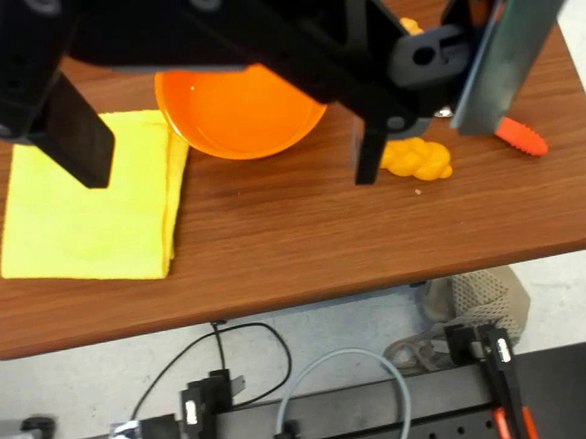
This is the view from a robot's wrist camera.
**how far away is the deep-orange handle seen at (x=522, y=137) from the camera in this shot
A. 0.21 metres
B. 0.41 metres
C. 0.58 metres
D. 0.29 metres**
B. 0.41 metres

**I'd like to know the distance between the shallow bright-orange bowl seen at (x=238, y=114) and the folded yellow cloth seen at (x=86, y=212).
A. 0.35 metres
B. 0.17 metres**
B. 0.17 metres

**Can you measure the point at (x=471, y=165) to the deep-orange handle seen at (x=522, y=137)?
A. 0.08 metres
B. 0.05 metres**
B. 0.05 metres

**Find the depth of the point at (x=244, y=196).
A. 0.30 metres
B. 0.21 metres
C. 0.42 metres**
C. 0.42 metres

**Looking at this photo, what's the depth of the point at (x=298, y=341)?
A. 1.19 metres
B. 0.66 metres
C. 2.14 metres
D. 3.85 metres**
A. 1.19 metres

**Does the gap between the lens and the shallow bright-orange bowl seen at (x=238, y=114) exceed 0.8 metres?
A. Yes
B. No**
B. No

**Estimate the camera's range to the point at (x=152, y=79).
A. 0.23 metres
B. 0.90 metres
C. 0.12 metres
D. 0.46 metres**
D. 0.46 metres

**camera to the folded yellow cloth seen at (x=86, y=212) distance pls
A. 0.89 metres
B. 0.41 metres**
B. 0.41 metres

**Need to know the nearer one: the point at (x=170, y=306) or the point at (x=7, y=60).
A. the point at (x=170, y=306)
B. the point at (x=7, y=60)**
B. the point at (x=7, y=60)

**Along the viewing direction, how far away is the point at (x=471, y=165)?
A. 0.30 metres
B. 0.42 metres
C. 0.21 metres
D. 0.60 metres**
B. 0.42 metres

